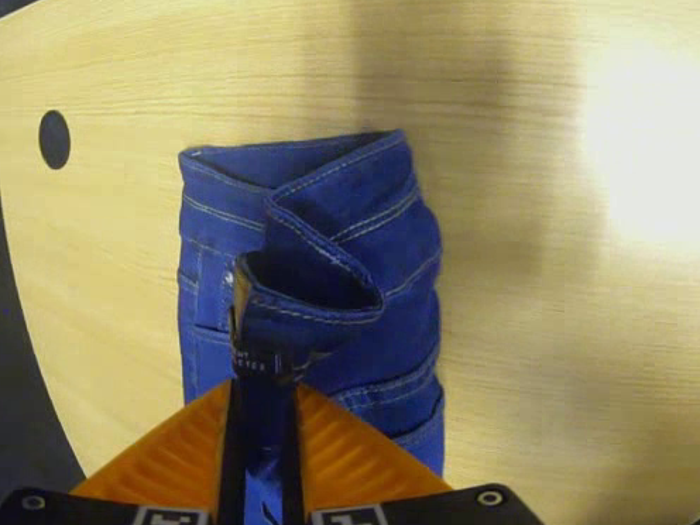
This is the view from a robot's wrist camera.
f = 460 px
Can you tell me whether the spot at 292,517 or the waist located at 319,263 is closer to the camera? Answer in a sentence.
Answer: Comparing the spot at 292,517 and the waist located at 319,263, the smaller distance from the camera belongs to the spot at 292,517.
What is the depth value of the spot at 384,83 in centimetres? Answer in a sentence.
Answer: The range from the camera to the spot at 384,83 is 19.6 cm.
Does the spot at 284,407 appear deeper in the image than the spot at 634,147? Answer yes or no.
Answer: No
